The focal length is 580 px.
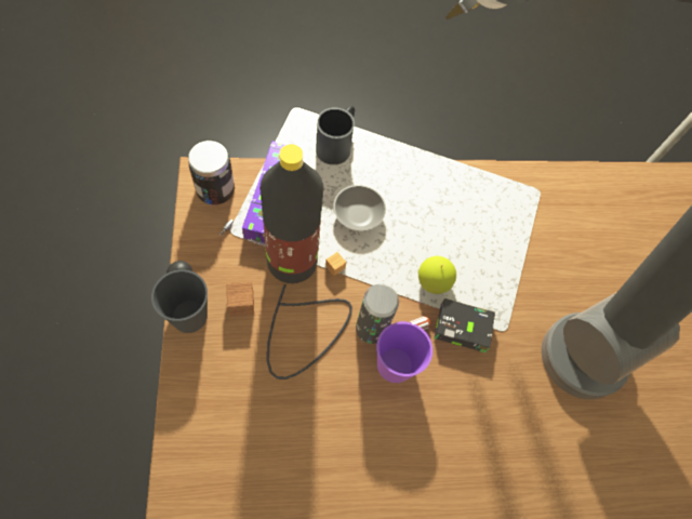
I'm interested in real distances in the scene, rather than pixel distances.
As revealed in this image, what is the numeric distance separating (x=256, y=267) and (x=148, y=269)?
807 millimetres

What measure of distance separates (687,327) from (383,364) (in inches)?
22.34

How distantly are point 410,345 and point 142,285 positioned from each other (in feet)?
3.32

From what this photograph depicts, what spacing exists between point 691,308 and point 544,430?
0.32 m

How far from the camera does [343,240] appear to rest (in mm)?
1038

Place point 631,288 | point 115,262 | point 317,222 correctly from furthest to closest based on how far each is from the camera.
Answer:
1. point 115,262
2. point 317,222
3. point 631,288

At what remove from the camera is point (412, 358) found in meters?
0.94

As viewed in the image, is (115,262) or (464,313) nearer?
(464,313)

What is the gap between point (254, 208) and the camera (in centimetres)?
100.9

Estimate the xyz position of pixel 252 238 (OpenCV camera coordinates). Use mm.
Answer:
(-163, -37, 1016)

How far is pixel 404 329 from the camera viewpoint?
898 millimetres

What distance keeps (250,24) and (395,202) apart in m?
1.38

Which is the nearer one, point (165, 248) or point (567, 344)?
point (567, 344)

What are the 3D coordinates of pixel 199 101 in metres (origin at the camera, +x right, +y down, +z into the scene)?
(-0.495, -0.535, 1.974)

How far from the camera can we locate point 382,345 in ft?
2.99

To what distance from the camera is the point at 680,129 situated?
174.7 centimetres

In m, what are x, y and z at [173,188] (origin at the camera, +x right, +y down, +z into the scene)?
(-0.537, -0.221, 1.818)

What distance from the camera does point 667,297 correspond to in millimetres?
699

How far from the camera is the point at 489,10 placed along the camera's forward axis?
2.28m

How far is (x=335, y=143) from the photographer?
1.05 m

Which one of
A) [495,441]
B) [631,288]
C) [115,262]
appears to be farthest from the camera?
[115,262]

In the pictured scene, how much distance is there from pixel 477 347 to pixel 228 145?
4.051 feet
